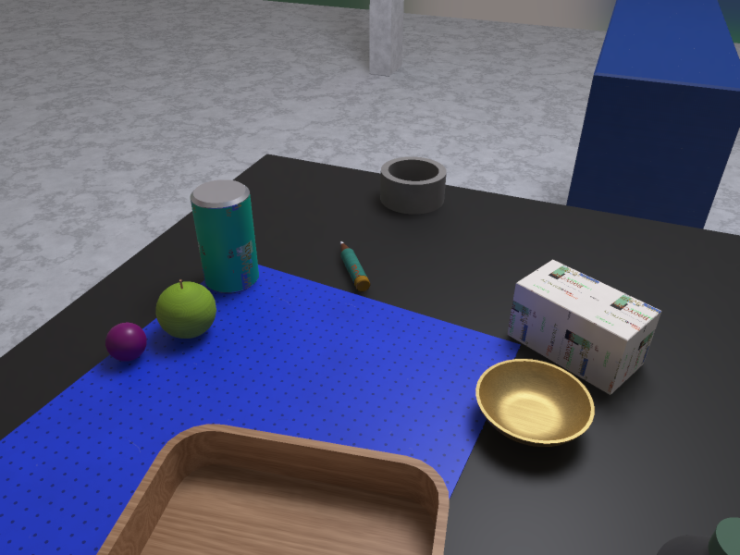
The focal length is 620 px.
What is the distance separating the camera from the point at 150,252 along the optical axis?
824 millimetres

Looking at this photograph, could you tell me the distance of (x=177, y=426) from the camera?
57.4cm

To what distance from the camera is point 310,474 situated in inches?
20.40

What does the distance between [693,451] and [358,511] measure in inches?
12.07

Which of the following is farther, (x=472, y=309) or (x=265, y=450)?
(x=472, y=309)

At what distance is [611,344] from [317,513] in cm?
31.2

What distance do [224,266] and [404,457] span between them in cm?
33.8

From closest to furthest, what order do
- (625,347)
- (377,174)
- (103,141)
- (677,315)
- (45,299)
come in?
(625,347)
(677,315)
(377,174)
(45,299)
(103,141)

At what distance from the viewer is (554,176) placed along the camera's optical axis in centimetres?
241.6

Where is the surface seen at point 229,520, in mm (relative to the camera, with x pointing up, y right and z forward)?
(-192, -111, 491)

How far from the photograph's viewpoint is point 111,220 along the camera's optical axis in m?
2.103

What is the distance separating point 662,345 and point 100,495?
1.888 feet

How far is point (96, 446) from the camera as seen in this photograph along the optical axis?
0.555m

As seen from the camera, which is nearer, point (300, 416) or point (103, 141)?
point (300, 416)

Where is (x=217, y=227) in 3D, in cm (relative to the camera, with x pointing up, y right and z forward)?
(5.6, -16.9, 68.9)

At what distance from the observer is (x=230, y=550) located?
0.470 metres

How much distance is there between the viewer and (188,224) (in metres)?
0.887
